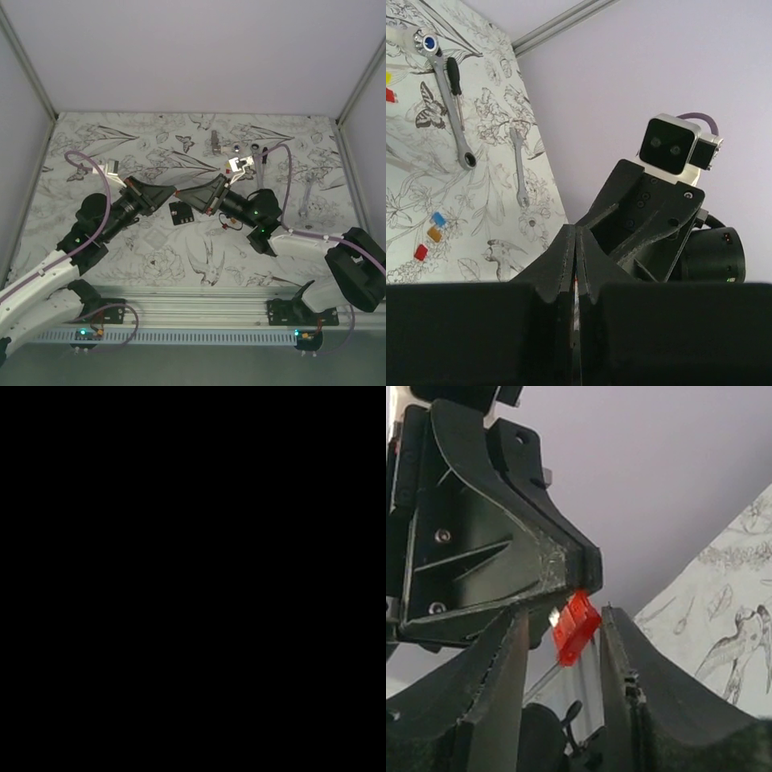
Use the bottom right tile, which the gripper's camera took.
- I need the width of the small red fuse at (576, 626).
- About 1.7 cm
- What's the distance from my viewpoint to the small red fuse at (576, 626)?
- About 14.4 cm
